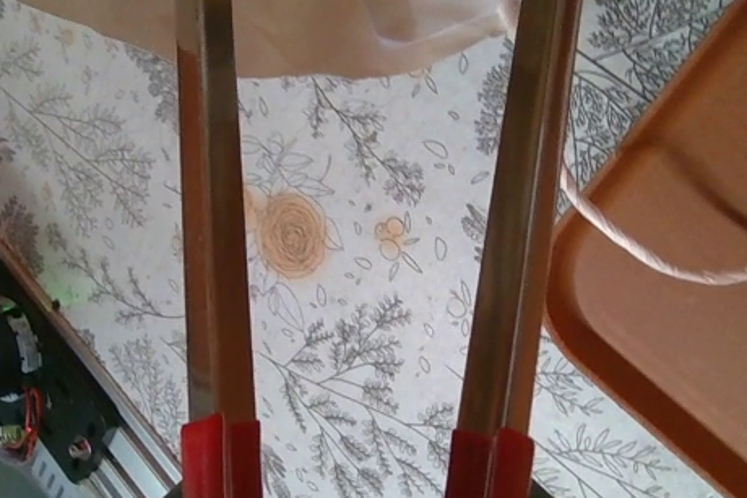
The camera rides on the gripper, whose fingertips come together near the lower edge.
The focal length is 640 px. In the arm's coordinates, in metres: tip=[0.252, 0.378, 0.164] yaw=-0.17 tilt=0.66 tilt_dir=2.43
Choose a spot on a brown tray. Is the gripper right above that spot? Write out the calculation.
Brown tray: at (739, 373)
Going straight down, the gripper lands at: (353, 489)
Offset right in the picture ≈ 0.045 m
Offset up in the picture ≈ -0.015 m (measured parallel to the ground, though from here the point appears above the landing spot)
Picture right, in the arm's axes = (cos(yaw), sin(yaw)) = (cos(-0.17), sin(-0.17)) = (0.986, -0.169)
Picture up, in the arm's axes = (-sin(yaw), cos(yaw)) = (0.169, 0.986)
Move = offset right × picture right + offset up × picture up = 0.045 × (0.986, -0.169) + (-0.015) × (0.169, 0.986) = (0.042, -0.022) m
Goal = tip + move = (0.252, 0.378) + (0.042, -0.022) = (0.294, 0.356) m
Length of the move = √(0.042² + (-0.022)²) = 0.047 m
Lined up (within 0.02 m)? 0.047 ≥ 0.02, so no
